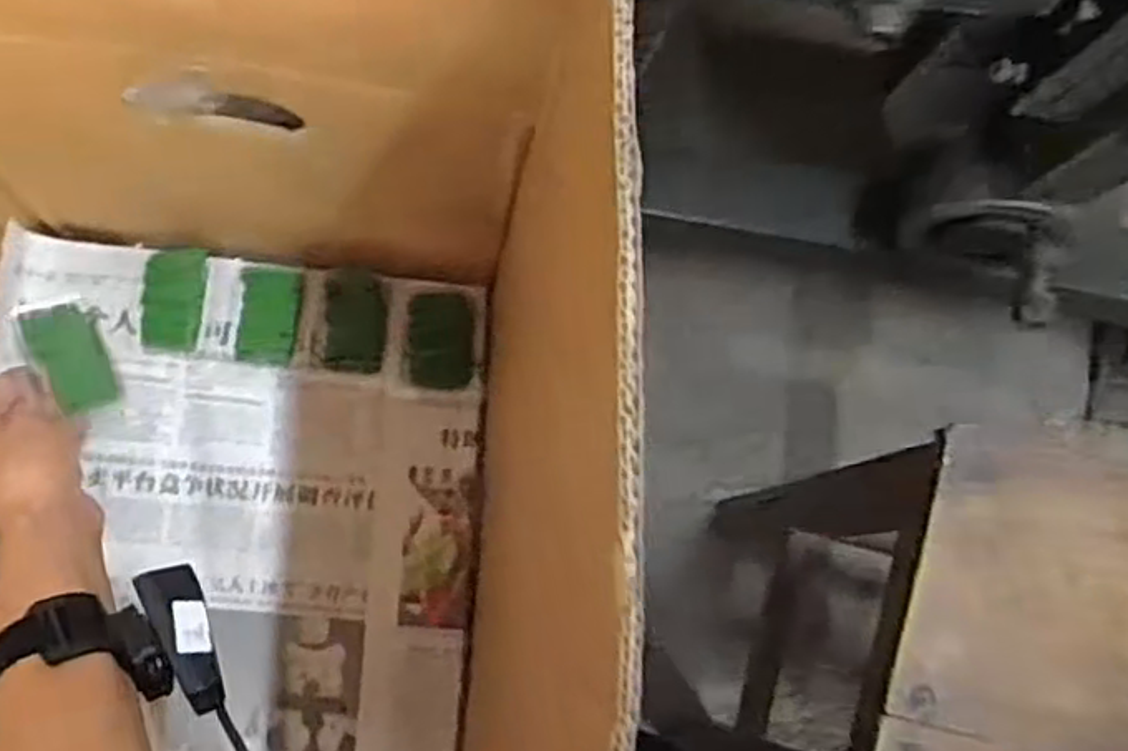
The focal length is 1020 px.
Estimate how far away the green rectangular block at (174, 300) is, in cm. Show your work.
Edges: (178, 249), (167, 351)
Real span ≈ 6.8 cm
Apparent span = √((178 − 167)² + (351 − 249)²) = 103 px
Depth = focal length × real span / apparent span = 1020 × 6.8 / 103 = 67.3 cm
